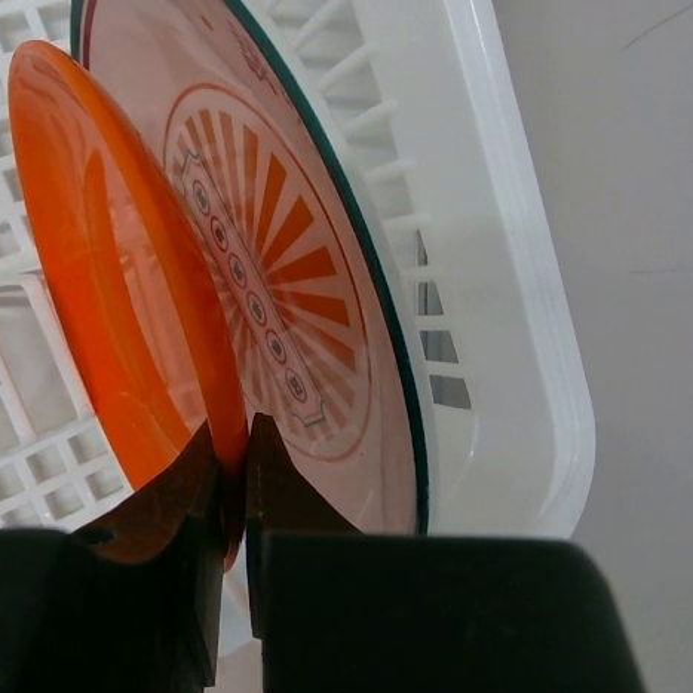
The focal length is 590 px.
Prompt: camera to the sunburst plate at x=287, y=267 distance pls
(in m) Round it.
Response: about 0.16 m

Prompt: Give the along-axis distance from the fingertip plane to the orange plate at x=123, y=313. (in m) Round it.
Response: about 0.05 m

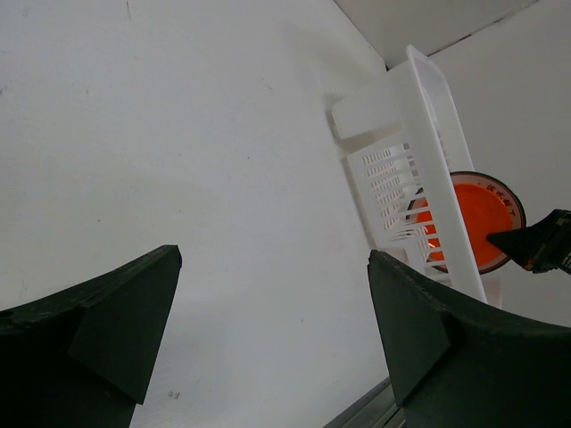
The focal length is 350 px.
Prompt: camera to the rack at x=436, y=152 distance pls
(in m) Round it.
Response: about 0.44 m

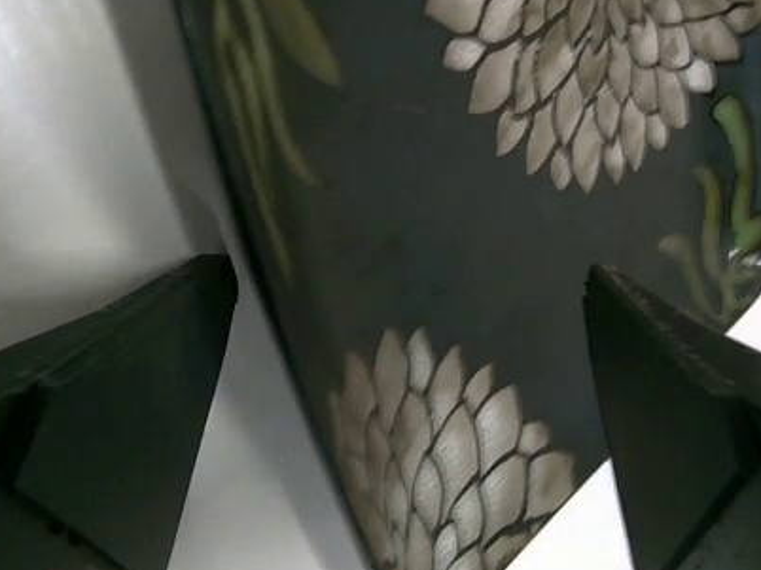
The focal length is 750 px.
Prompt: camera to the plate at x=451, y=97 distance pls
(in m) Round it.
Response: about 0.18 m

